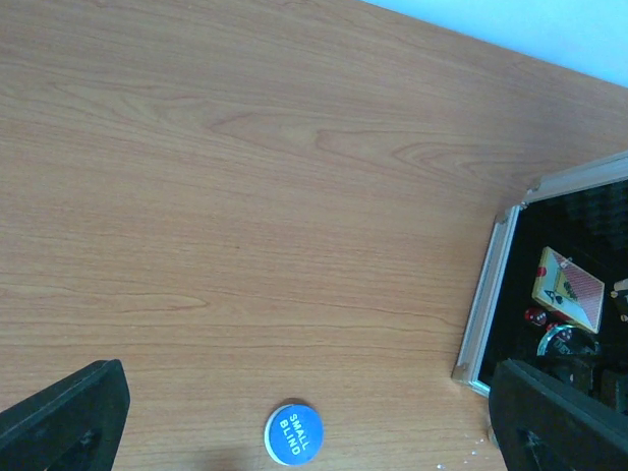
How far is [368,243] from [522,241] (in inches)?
7.38

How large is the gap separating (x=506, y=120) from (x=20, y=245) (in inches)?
21.61

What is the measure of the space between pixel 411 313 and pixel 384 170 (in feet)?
0.506

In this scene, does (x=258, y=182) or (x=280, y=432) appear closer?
(x=280, y=432)

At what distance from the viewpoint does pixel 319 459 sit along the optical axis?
0.333 metres

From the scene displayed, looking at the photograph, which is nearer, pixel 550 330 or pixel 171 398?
pixel 171 398

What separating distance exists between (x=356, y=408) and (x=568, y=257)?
0.308 meters

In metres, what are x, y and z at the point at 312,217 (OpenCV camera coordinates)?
(-0.001, -0.018, 0.389)

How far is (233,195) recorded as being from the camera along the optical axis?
0.366 m

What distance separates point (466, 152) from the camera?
19.03 inches

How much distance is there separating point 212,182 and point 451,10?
399mm

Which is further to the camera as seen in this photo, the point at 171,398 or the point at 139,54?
the point at 139,54

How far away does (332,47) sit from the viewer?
452 mm

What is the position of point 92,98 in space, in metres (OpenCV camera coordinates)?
(-0.195, -0.121, 0.344)

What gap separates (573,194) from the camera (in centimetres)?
41.4

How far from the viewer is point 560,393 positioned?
0.240ft

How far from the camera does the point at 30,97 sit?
0.326m

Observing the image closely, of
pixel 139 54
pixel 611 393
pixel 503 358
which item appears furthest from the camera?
pixel 503 358

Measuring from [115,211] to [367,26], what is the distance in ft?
1.178

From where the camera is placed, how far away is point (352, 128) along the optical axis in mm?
433

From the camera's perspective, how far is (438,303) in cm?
41.4

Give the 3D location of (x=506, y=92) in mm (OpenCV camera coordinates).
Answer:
(257, -192, 536)

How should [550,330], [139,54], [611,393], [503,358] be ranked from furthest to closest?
[550,330], [503,358], [139,54], [611,393]
